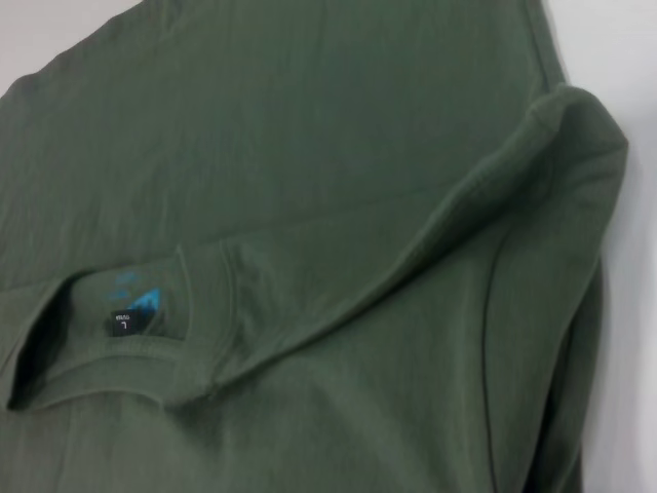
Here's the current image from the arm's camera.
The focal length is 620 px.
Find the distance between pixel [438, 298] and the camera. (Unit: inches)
Roughly 8.3 in from the viewpoint.

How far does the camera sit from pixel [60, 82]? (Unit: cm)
It's roughly 52.9 cm from the lens.

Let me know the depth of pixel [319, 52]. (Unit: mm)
Looks like 346 mm.

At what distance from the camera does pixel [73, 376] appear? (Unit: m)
I'd say 0.353 m.

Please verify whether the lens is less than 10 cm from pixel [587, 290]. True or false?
false

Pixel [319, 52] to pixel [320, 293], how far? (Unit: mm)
It's about 147 mm.

